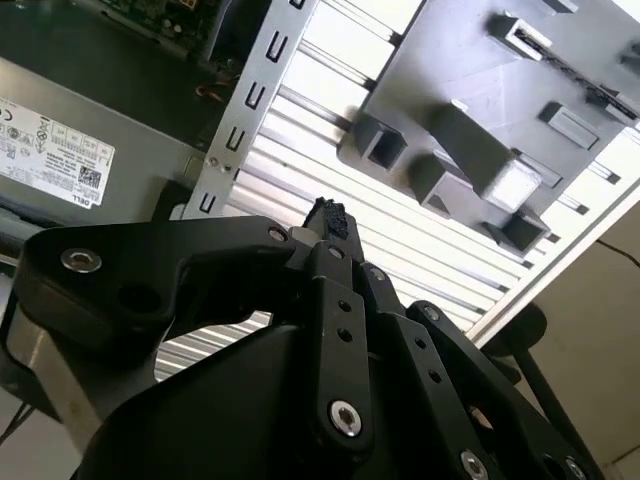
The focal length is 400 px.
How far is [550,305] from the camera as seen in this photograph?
5.191 feet

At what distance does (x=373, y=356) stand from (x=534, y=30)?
30.2 centimetres

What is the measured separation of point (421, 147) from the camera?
1.173 feet

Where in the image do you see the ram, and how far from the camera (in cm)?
(569,62), 31.9 cm

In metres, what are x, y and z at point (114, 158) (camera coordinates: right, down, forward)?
(-0.105, -0.041, 0.202)

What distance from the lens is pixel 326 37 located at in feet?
1.025

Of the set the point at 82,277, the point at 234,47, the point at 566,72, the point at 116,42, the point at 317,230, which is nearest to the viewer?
the point at 82,277

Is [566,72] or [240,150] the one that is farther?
[566,72]

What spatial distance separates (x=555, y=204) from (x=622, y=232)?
129.8 cm

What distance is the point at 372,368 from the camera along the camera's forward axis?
89 millimetres

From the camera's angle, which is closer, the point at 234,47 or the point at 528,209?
the point at 234,47

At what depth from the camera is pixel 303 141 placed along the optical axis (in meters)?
0.358

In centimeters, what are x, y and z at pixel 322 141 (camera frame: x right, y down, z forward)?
(0.3, -8.9, 35.8)

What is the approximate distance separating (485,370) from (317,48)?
291 millimetres

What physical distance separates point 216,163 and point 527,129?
290 mm

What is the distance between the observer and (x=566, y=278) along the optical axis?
1.508 m

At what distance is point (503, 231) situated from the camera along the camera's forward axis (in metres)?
0.404

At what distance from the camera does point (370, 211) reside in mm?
400
